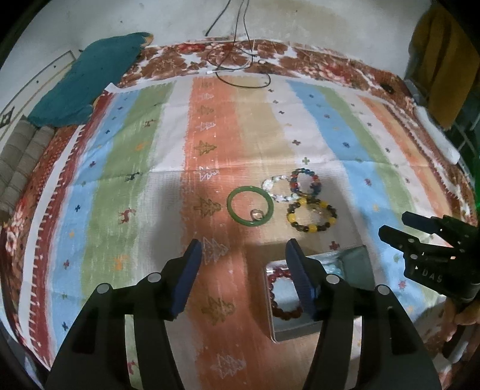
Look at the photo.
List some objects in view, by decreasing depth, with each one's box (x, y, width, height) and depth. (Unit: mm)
1. multicolored bead bracelet: [290, 168, 31, 29]; 318 mm
2. multicolored bead bracelet: [262, 175, 38, 28]; 311 mm
3. yellow black bead bracelet: [286, 197, 51, 36]; 282 mm
4. green bangle: [226, 186, 48, 41]; 272 mm
5. multicolored bead bracelet: [268, 267, 35, 54]; 235 mm

